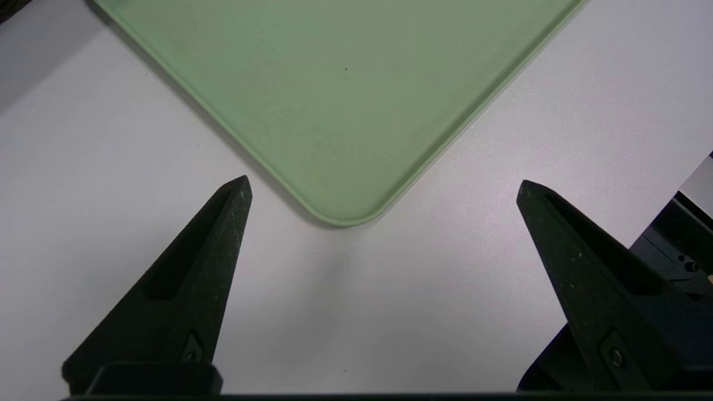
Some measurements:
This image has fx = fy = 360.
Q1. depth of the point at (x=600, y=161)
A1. 25.2 centimeters

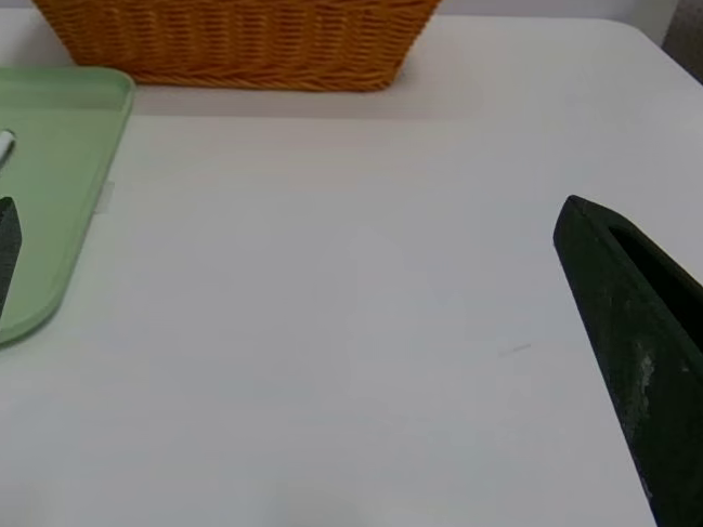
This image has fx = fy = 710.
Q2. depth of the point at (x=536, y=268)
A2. 36.0 centimeters

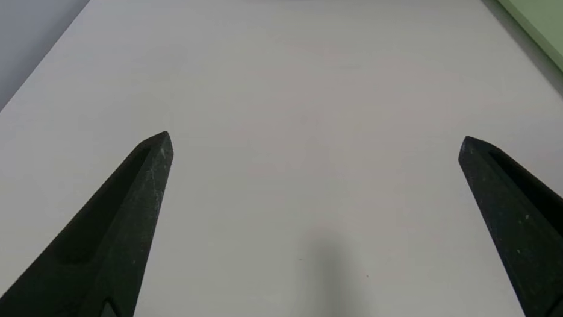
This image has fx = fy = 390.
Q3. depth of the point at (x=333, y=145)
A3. 24.8 centimeters

